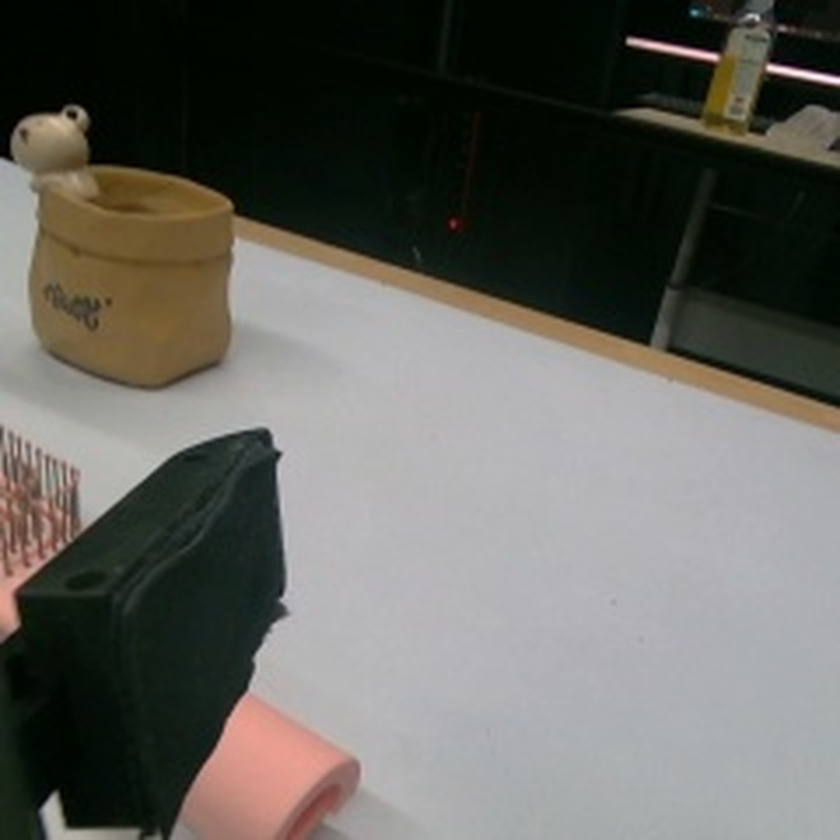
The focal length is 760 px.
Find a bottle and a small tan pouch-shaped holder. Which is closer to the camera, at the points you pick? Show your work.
Bottle: pixel (736, 78), depth: about 124.3 cm
Small tan pouch-shaped holder: pixel (134, 246), depth: about 30.0 cm
Comparison: 30.0 < 124.3
Closer to the camera: small tan pouch-shaped holder
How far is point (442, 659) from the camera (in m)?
0.222
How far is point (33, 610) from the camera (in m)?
0.060
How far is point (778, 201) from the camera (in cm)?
166.0
